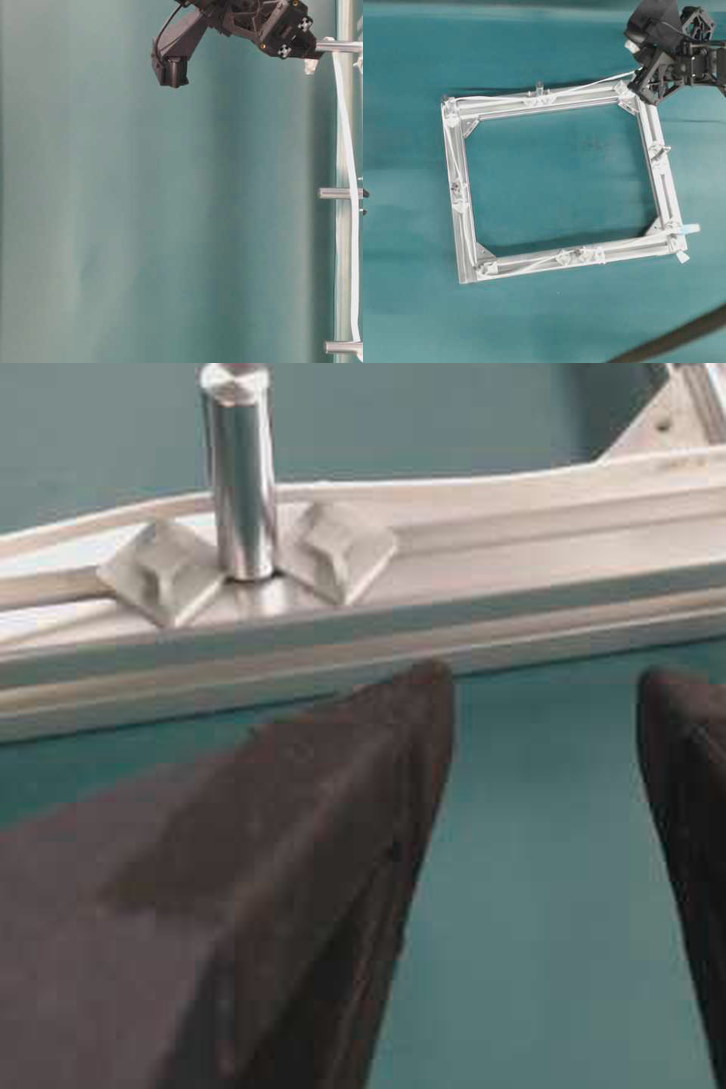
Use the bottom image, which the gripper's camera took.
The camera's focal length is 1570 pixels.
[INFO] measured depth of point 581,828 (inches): 12.4
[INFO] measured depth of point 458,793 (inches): 12.5
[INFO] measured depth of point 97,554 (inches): 12.3
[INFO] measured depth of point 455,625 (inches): 12.8
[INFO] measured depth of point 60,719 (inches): 12.6
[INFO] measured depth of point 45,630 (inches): 12.1
